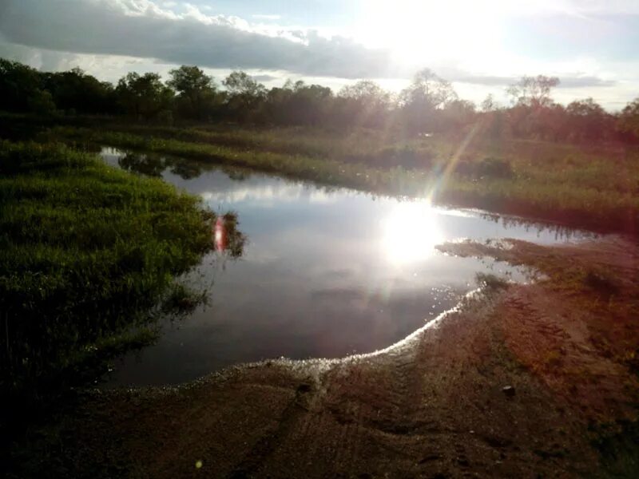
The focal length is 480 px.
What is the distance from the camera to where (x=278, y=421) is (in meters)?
4.62

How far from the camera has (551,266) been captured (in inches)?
390

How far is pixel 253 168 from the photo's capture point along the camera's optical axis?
77.3ft

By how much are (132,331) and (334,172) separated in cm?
1574

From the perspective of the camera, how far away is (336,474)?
3.99 meters

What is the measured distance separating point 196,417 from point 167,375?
37.1 inches

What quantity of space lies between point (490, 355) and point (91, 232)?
24.2 ft

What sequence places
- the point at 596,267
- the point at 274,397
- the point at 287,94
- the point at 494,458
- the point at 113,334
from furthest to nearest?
1. the point at 287,94
2. the point at 596,267
3. the point at 113,334
4. the point at 274,397
5. the point at 494,458

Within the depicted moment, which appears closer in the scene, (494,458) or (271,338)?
(494,458)

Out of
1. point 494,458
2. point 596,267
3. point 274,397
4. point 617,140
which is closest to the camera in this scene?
point 494,458

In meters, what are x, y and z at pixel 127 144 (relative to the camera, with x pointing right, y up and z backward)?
(-12.27, 6.10, -30.73)

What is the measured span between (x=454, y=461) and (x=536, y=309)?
13.7 feet

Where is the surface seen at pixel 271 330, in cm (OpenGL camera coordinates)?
(-66, -126, -666)

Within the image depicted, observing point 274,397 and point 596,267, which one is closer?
point 274,397

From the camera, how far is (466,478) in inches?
156

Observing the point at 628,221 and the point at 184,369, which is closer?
the point at 184,369

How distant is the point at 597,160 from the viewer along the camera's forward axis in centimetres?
2553

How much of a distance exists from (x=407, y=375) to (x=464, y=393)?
67 centimetres

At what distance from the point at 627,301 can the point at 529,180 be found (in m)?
12.0

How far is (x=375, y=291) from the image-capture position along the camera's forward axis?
8.30m

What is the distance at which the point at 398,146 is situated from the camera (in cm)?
2639

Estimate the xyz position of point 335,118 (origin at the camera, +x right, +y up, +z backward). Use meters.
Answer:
(1.81, 13.40, -53.28)

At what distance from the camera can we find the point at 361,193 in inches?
720
